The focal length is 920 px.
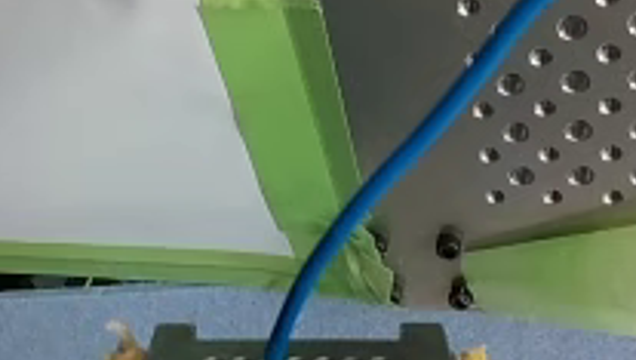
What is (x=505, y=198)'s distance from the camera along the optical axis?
34.8 cm

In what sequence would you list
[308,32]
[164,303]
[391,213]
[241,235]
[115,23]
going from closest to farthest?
[308,32] < [115,23] < [391,213] < [241,235] < [164,303]

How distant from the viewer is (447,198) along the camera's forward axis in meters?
0.355

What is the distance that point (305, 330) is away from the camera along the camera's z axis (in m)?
0.442

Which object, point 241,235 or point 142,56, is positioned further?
point 241,235

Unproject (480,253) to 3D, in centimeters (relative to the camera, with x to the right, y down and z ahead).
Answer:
(6.4, 2.9, 36.7)

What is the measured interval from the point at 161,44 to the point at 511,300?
0.557ft

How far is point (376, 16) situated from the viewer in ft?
1.012

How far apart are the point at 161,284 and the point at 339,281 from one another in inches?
3.90

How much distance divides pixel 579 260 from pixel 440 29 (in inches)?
4.22

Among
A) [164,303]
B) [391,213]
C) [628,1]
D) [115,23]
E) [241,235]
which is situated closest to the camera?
[628,1]

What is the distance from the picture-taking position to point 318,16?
1.032 ft

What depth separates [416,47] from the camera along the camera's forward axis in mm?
313

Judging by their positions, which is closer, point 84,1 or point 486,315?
point 84,1

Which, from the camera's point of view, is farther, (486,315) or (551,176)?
(486,315)

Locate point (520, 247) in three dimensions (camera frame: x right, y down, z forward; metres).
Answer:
(0.078, 0.026, 0.360)

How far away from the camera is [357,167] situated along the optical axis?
35.7cm

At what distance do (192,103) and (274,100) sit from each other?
3.5 cm

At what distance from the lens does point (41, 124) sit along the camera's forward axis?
394 millimetres

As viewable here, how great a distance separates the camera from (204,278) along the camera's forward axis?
0.442 m

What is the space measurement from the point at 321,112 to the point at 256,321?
149 mm

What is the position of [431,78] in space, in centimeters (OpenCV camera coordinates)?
(3.8, -3.4, 31.9)

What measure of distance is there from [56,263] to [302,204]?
0.517 feet
